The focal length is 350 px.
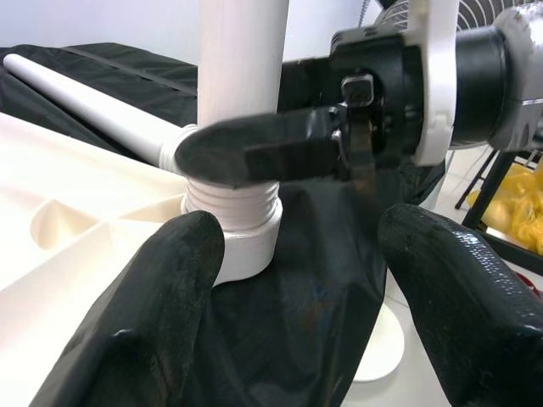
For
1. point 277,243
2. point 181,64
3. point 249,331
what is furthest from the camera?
point 181,64

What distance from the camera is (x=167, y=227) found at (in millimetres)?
82

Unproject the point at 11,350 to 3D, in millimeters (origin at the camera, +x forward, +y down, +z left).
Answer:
(118, 51, 91)

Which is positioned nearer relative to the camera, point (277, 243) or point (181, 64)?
point (277, 243)

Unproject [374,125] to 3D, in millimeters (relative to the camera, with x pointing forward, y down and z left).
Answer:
(128, -29, -37)

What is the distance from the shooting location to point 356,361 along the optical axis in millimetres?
177

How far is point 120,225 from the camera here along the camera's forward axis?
6.76 inches

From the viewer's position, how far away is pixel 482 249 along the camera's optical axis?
67 mm

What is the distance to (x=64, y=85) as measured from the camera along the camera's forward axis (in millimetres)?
331

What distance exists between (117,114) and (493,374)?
0.987ft

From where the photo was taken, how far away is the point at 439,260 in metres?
0.070

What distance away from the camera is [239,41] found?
0.130 meters

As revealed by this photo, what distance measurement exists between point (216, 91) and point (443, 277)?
0.361ft

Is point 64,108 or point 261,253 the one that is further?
point 64,108

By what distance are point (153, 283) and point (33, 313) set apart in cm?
9.9

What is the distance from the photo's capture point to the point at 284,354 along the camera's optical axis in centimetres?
15.5

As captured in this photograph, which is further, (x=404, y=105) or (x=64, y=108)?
(x=64, y=108)

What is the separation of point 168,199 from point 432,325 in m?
0.151

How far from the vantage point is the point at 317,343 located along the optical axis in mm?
162

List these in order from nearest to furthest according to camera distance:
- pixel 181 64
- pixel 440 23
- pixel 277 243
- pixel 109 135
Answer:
pixel 440 23 < pixel 277 243 < pixel 109 135 < pixel 181 64

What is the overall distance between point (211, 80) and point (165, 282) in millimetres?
100

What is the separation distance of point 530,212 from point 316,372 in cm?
86.0

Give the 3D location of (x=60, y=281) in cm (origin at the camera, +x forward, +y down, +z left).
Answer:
(14.2, 3.3, 9.0)
